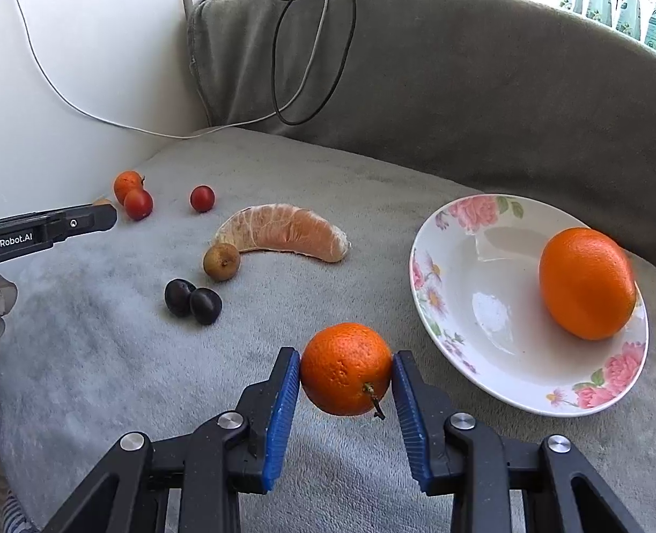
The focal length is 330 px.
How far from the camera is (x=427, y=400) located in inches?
3.33

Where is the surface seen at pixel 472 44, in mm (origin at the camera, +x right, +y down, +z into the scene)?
(123, -195, 221)

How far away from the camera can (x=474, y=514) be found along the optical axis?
0.143ft

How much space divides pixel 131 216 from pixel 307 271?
0.21 metres

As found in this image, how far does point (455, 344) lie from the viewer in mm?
161

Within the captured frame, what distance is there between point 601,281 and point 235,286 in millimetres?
242

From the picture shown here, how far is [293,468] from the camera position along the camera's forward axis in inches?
5.60

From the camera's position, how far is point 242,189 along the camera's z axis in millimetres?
317

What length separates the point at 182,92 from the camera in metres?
0.41

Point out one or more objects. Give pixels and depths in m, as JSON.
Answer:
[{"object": "white floral plate", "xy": [474, 306], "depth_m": 0.197}, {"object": "small brown round fruit", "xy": [222, 261], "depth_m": 0.228}, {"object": "peeled curved citrus segment", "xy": [286, 234], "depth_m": 0.252}, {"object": "short stem", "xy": [369, 391], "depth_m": 0.108}, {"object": "large smooth orange", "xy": [587, 282], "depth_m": 0.147}]

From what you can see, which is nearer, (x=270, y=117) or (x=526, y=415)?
(x=526, y=415)

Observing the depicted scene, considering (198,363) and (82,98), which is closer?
(198,363)

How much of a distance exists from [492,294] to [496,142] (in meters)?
0.16

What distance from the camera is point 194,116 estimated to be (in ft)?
1.47

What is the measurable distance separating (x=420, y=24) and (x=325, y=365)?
293 millimetres

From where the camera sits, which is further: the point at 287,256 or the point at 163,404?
the point at 287,256

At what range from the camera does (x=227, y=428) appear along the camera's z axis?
0.07 m

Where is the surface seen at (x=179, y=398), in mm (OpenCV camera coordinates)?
(-89, 78, 172)
